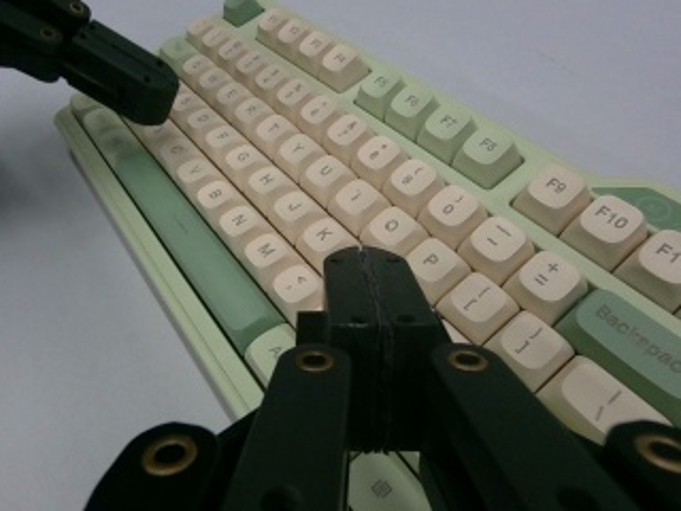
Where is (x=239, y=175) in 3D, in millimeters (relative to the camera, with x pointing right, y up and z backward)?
(-42, 33, -188)

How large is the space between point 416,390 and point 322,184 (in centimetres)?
11.2

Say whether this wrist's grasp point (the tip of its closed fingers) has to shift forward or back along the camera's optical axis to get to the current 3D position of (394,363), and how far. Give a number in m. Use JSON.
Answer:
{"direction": "back", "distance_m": 0.036}

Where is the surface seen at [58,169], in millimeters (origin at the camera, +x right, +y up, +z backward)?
(-159, 49, -252)

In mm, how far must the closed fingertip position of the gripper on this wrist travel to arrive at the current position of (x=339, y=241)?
49

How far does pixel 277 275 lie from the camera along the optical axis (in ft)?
0.510

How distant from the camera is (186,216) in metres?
0.178

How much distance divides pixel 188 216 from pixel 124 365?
0.206ft

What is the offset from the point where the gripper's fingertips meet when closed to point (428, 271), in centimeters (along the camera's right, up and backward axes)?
(2.4, 0.3, -3.5)

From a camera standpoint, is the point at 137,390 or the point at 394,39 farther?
the point at 394,39

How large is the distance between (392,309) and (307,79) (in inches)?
6.68

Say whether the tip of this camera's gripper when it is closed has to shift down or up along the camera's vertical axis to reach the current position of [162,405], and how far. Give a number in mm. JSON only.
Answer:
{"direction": "down", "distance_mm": 46}

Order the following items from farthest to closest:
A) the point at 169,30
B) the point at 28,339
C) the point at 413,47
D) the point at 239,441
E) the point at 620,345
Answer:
1. the point at 169,30
2. the point at 413,47
3. the point at 28,339
4. the point at 620,345
5. the point at 239,441

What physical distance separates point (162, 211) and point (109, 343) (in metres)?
0.057

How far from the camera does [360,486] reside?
11.6 centimetres

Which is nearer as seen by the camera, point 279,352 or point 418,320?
point 418,320

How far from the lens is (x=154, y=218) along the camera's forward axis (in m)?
0.183

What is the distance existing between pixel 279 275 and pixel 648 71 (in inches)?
8.43

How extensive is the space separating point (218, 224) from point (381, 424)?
0.390ft

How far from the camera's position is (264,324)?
0.147 metres

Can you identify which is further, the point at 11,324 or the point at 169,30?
the point at 169,30

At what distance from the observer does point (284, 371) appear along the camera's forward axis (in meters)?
0.067

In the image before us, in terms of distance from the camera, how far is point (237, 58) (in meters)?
0.232

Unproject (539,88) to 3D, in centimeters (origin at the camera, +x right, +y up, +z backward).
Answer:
(10.1, 8.5, -23.8)

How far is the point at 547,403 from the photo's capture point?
0.123 metres

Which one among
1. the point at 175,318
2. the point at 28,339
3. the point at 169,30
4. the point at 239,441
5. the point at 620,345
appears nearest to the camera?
the point at 239,441

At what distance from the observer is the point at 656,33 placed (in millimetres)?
251
